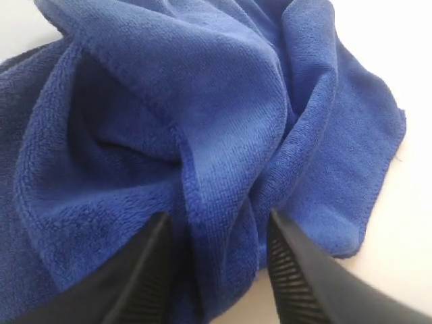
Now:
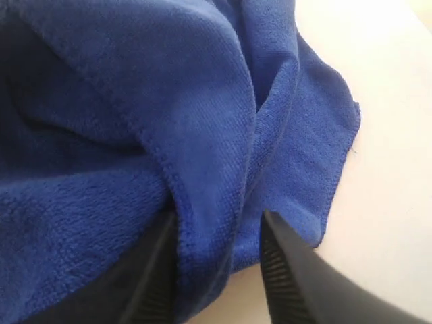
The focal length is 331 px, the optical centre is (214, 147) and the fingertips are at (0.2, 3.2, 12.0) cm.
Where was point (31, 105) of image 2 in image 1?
[102, 129]
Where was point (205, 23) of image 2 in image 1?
[244, 49]
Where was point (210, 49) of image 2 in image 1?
[248, 73]
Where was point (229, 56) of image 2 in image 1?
[264, 78]
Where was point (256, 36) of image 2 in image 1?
[295, 50]
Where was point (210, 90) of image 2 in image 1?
[247, 108]
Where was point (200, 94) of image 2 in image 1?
[238, 112]
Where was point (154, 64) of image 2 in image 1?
[199, 88]
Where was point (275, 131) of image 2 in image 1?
[312, 140]
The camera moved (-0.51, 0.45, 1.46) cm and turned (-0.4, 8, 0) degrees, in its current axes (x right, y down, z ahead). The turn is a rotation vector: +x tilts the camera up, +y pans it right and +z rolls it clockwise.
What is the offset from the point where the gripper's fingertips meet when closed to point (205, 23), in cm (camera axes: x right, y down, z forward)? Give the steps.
In image 1: (244, 49)
Lens distortion: small
Without the rotation = (244, 49) rotated by (0.4, -8, 0) degrees = (198, 47)
Parallax in y = 47 - 23 = 24 px
Pixels from centre = 47 - 147 = -100 px
Depth = (focal length × move down - pixels from centre × move ahead) / parallax = (331 × 0.45 - (-100) × 1.46) / 24 = (148.95 - (-146)) / 24 = 294.95 / 24 = 12.3 cm
Right of the camera = (x - centre x) × depth / focal length = (205 - 214) × 12.3 / 331 = -0.3 cm
Down from the camera = (y - centre y) × depth / focal length = (23 - 147) × 12.3 / 331 = -4.6 cm
From the fingertips = (right, down, depth) - fingertips = (-0.3, -4.6, 12.3) - (0.2, 3.2, 12.0) = (-0.5, -7.8, 0.3) cm
Between the fingers? no
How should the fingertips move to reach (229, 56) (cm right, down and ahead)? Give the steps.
In image 1: (264, 78)
Lens distortion: small
Without the rotation = (264, 78) rotated by (0.4, -8, 0) degrees = (217, 76)
Parallax in y = 76 - 56 = 20 px
Pixels from centre = 76 - 147 = -71 px
Depth = (focal length × move down - pixels from centre × move ahead) / parallax = (331 × 0.45 - (-71) × 1.46) / 20 = (148.95 - (-103.66)) / 20 = 252.61 / 20 = 12.6 cm
Right of the camera = (x - centre x) × depth / focal length = (229 - 214) × 12.6 / 331 = 0.6 cm
Down from the camera = (y - centre y) × depth / focal length = (56 - 147) × 12.6 / 331 = -3.5 cm
From the fingertips = (right, down, depth) - fingertips = (0.6, -3.5, 12.6) - (0.2, 3.2, 12.0) = (0.4, -6.7, 0.6) cm
Between the fingers? no
